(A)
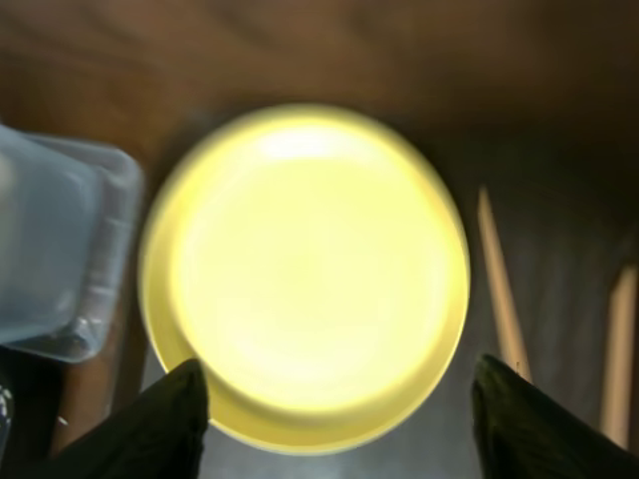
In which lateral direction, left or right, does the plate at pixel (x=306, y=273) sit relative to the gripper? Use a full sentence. Relative to my fingers, the plate at pixel (x=306, y=273) is on my left.
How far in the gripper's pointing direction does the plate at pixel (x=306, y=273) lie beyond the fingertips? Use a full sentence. For the fingertips to be even with the plate at pixel (x=306, y=273), the arm must advance 15.4cm.
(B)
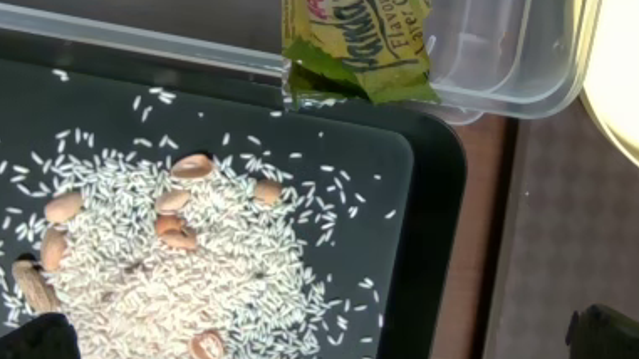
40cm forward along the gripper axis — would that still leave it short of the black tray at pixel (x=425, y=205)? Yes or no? no
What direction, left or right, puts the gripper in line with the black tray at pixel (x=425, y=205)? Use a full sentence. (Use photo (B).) The side of the gripper that the black tray at pixel (x=425, y=205) is on is the right.
